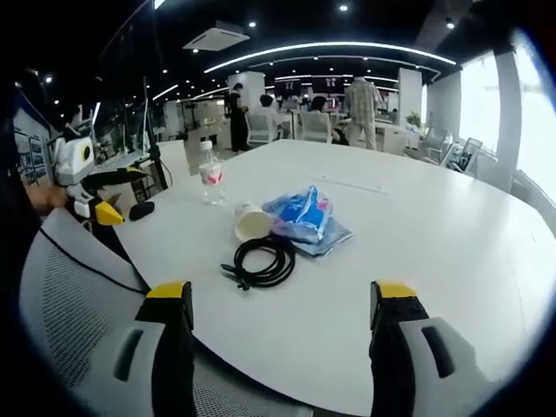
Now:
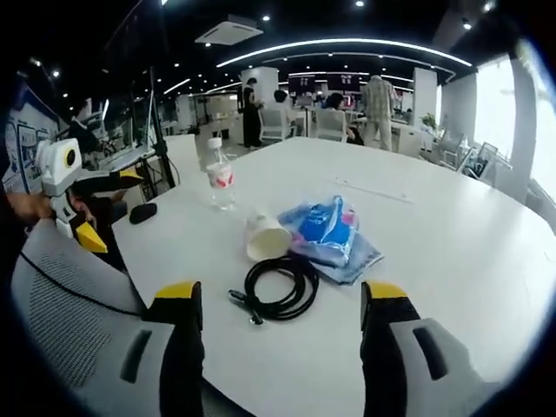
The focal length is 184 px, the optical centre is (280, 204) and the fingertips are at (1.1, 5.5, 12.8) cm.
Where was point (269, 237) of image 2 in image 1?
[253, 220]
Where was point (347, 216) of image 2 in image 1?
[322, 204]
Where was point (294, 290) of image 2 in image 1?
[275, 262]
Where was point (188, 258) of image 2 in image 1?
[183, 246]
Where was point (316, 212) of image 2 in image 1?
[295, 201]
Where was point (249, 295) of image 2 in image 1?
[238, 267]
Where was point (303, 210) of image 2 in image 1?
[284, 200]
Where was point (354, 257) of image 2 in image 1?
[328, 236]
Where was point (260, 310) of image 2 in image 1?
[247, 279]
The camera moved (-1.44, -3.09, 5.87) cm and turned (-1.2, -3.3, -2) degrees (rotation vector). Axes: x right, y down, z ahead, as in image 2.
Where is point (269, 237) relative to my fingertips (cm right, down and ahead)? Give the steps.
Same point in image 1: (253, 220)
Lens distortion: small
With the camera's turn undone = (253, 220) rotated by (1.2, 3.3, 2) degrees = (263, 215)
Parallax in y = 215 − 237 = -22 px
Pixels from centre = 215 − 204 = 11 px
Depth = (focal length × move down − pixels from centre × move ahead) / parallax = (184 × (-3.09) − 11 × 5.87) / (-22) = (-568.56 − 64.57) / (-22) = -633.13 / (-22) = 28.8 cm
Right of the camera ≈ -1.9 cm
Down from the camera ≈ 5.2 cm
Offset = (right, down, depth) − fingertips = (-1.9, 5.2, 28.8) − (1.1, 5.5, 12.8) = (-3.0, -0.3, 16.0) cm
Between the fingers? no
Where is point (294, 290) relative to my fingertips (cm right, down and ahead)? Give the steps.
Same point in image 1: (275, 262)
Lens distortion: too large to triangulate
Depth ≈ 23.6 cm
Right of the camera ≈ 1.9 cm
Down from the camera ≈ 12.0 cm
Offset = (right, down, depth) − fingertips = (1.9, 12.0, 23.6) − (1.1, 5.5, 12.8) = (0.8, 6.5, 10.8) cm
Between the fingers? no
